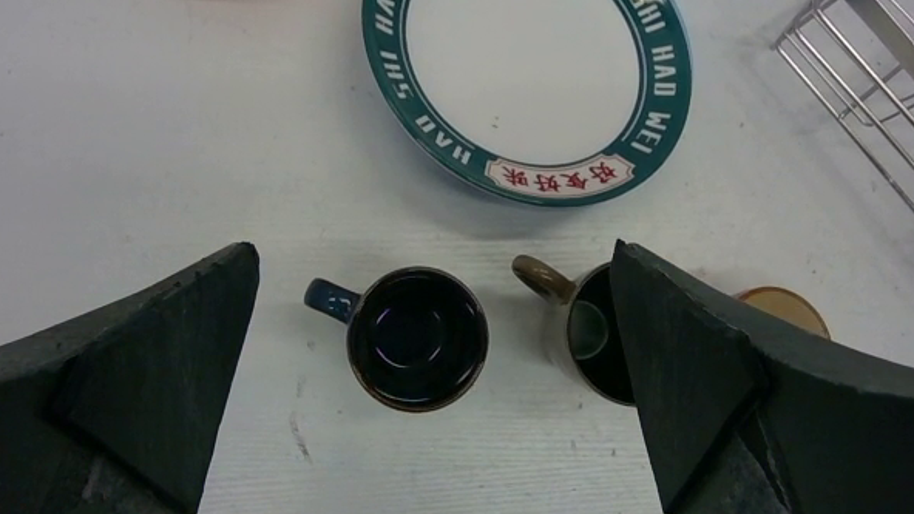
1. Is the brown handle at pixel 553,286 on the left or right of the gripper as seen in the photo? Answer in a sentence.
I'm going with right.
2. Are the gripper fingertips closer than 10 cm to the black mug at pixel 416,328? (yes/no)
No
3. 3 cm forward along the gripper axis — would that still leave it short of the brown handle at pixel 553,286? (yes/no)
Yes
